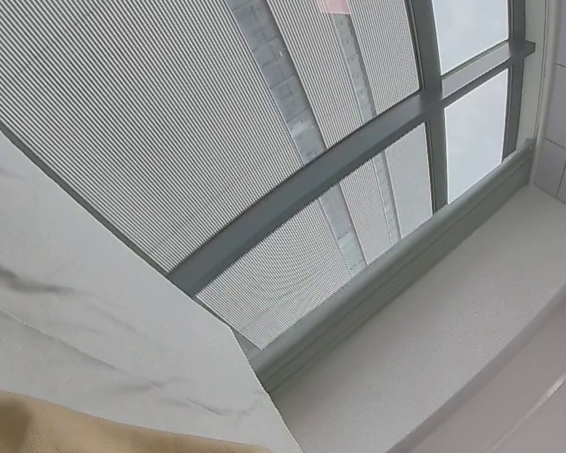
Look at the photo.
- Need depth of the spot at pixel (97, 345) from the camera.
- 0.551 m
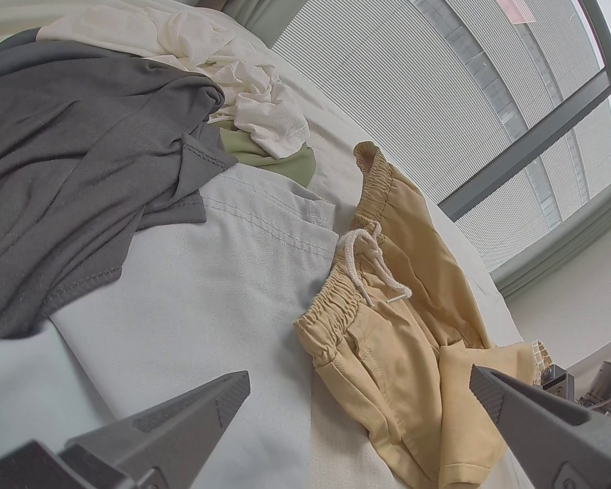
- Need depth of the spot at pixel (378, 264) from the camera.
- 0.226 m
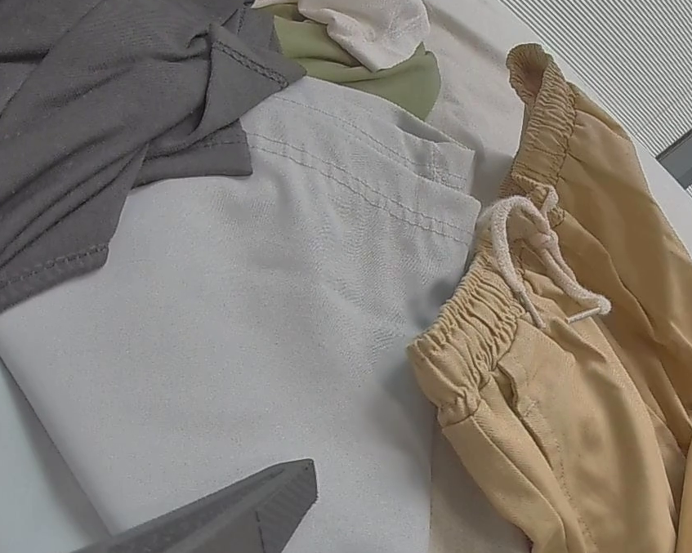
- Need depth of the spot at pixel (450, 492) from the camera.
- 0.141 m
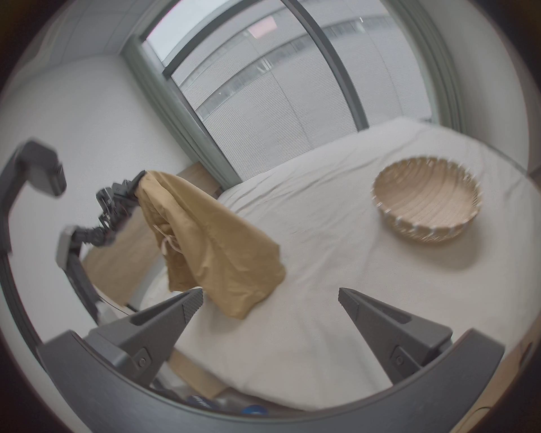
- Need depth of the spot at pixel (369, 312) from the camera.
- 0.057 m
